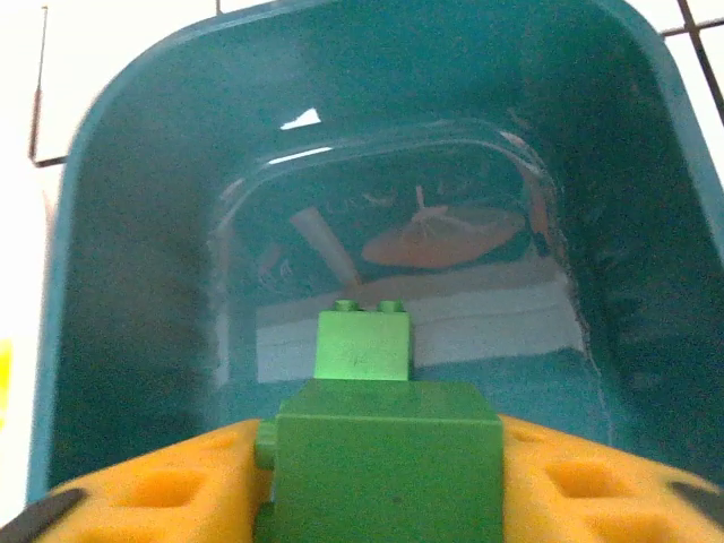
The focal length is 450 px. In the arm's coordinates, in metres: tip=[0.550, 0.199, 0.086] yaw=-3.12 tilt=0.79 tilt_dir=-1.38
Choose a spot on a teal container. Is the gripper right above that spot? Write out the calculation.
Teal container: at (491, 164)
Where the gripper would land: (371, 441)
Error right in the picture ~ 0.039 m
Error up in the picture ~ 0.095 m
Picture right, in the arm's axes = (cos(yaw), sin(yaw)) = (cos(-3.12), sin(-3.12)) = (-1.000, -0.022)
Picture up, in the arm's axes = (-sin(yaw), cos(yaw)) = (0.022, -1.000)
Move = error right * picture right + error up * picture up = 0.039 * (-1.000, -0.022) + 0.095 * (0.022, -1.000) = (-0.037, -0.096) m
Target = tip + move = (0.550, 0.199) + (-0.037, -0.096) = (0.513, 0.103) m
Length of the move = sqrt((-0.037)**2 + (-0.096)**2) = 0.103 m
Lined up (within 0.02 m)? 0.103 >= 0.02, so no
